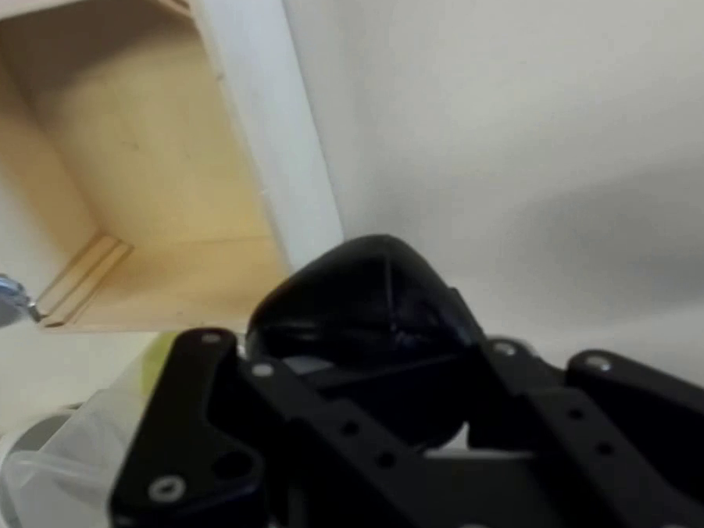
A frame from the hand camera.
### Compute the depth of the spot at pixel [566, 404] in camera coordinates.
Close to 10.1 centimeters.

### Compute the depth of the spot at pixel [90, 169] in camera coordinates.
Close to 27.3 centimeters.

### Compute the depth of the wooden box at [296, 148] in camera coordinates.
Close to 21.5 centimeters.

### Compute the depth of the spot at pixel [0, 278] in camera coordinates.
Close to 24.1 centimeters.

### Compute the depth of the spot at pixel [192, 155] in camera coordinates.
Close to 25.8 centimeters.

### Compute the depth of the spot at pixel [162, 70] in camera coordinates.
Close to 23.5 centimeters.

